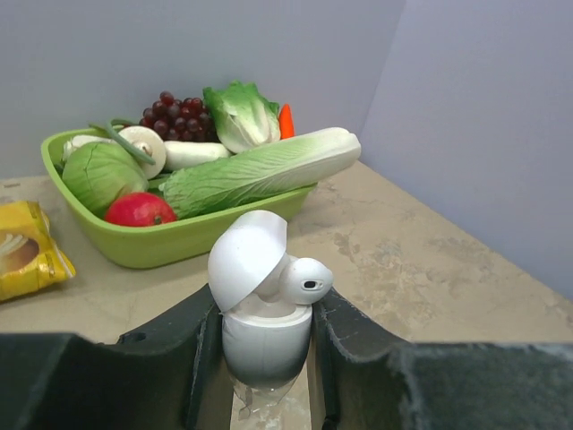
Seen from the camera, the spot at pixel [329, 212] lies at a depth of 63.6 cm.
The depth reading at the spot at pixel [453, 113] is 72.1 cm.
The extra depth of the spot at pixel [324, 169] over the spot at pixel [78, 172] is 10.8 cm.
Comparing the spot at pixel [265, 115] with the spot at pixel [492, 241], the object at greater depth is the spot at pixel [492, 241].
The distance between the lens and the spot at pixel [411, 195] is 78.1 cm.
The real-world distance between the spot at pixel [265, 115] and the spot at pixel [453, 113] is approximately 41.4 cm.
